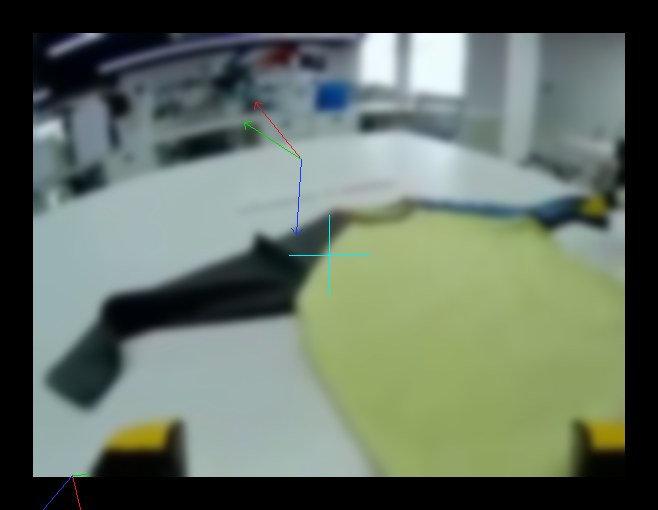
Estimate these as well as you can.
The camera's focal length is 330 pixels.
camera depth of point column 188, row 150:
3.01 metres.
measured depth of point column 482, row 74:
3.71 metres.
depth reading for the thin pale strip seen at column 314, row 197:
0.57 metres.
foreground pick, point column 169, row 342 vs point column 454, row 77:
Point column 169, row 342.
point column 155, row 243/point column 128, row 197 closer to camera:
Point column 155, row 243.
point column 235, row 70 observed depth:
5.36 metres.
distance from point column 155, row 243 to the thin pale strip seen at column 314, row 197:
0.28 metres.
